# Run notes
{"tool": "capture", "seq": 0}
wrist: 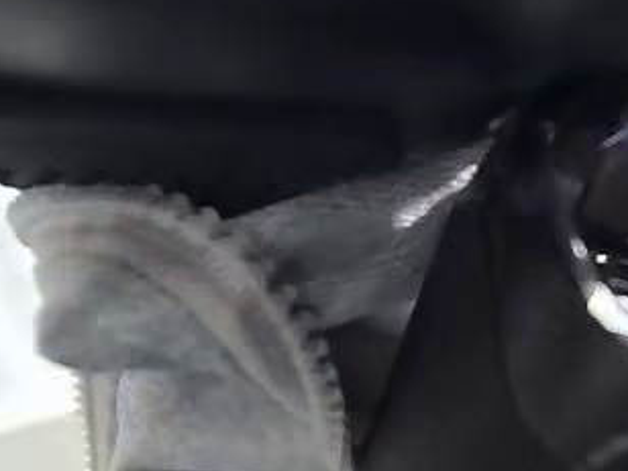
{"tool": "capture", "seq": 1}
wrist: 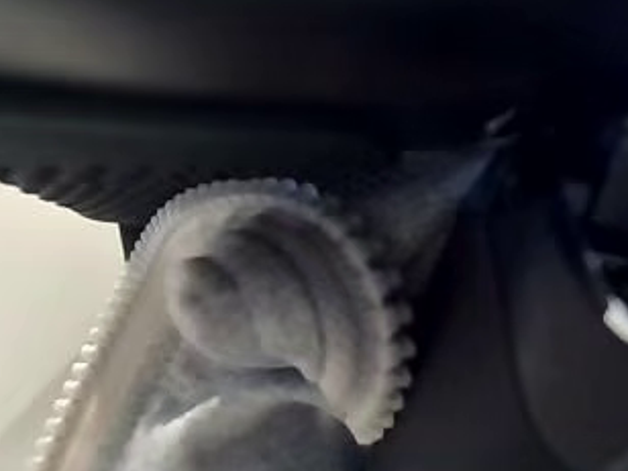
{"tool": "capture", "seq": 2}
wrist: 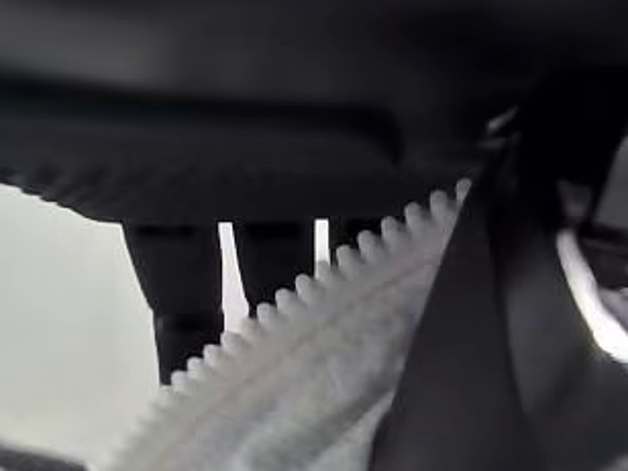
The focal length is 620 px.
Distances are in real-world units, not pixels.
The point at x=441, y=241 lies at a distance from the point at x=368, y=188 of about 0.016m.
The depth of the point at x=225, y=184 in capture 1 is 0.075m.
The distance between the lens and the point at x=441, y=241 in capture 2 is 0.088m.
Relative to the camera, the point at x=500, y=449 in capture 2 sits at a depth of 0.062m.
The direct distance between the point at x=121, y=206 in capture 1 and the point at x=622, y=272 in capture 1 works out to 0.059m.
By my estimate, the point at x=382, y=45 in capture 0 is 0.062m from the camera.
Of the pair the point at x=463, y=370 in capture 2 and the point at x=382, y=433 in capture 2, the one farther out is the point at x=382, y=433 in capture 2.
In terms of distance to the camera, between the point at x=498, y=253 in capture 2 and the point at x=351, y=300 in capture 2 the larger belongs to the point at x=351, y=300 in capture 2.
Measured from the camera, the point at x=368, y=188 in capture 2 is 0.078m away.
